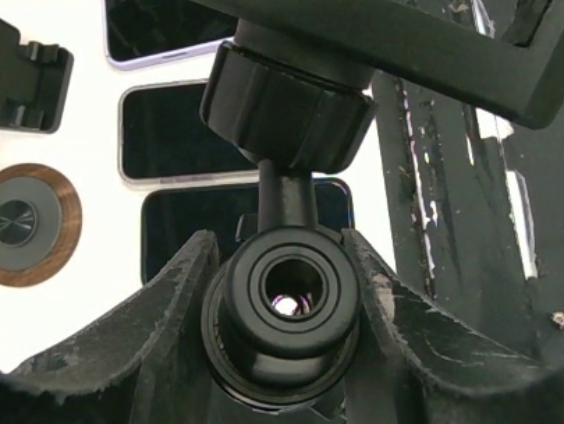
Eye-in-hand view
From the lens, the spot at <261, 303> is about 10.1 centimeters away.
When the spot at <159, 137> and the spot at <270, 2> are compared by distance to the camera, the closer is the spot at <270, 2>.
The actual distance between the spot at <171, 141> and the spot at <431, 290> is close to 21.1 centimeters.
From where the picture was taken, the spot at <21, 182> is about 45.5 centimeters away.
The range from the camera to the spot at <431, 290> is 40.2 centimeters.
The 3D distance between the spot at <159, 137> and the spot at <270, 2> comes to 34.6 centimeters.
